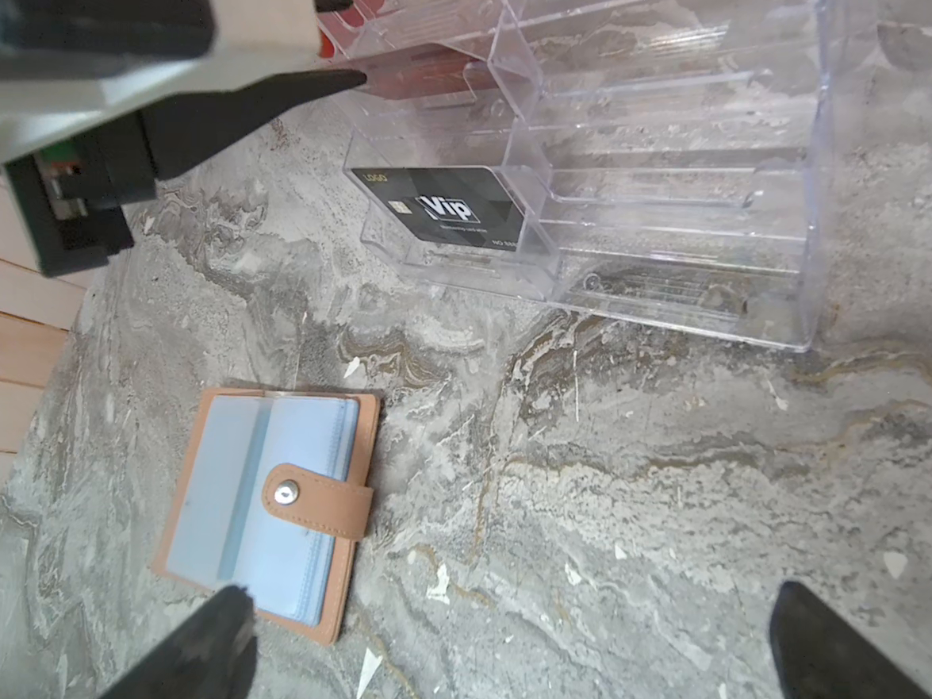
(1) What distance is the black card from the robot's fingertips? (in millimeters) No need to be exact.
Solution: Around 162mm, I'd say.
